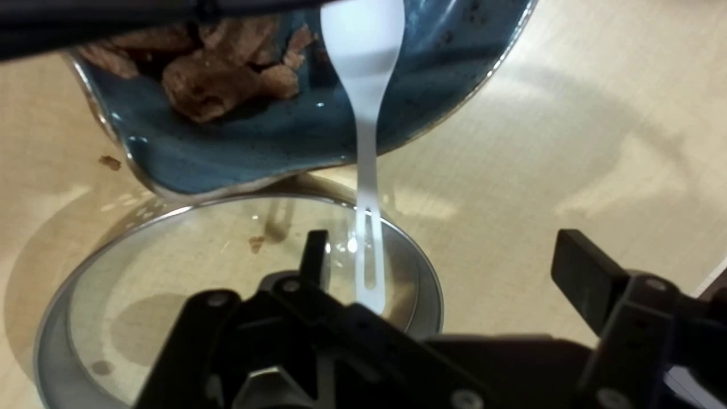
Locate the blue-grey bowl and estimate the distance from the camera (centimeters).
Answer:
(238,156), 16.2 centimeters

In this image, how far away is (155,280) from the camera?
0.22m

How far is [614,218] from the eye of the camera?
11.57 inches

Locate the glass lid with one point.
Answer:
(54, 329)

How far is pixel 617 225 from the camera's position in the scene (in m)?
0.30

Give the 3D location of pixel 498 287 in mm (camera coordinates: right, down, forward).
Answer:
(94, 57, 296)

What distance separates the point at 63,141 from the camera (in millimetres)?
176

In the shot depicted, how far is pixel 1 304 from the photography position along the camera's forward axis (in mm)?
205

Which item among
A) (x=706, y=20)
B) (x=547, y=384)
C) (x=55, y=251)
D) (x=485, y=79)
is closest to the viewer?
(x=547, y=384)

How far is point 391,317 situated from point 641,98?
20.4cm

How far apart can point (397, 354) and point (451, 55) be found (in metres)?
0.14

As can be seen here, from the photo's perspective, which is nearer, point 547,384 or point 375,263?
point 547,384

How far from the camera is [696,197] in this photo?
30.7 cm

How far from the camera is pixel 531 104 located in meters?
0.23

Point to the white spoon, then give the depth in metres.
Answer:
[367,114], 0.171 metres

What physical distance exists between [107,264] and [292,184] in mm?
100

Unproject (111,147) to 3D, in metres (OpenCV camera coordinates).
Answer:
(-0.112, -0.026, 0.182)

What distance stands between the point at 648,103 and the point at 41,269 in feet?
1.12

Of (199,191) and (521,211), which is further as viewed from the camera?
(521,211)

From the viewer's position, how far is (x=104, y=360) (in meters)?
0.24
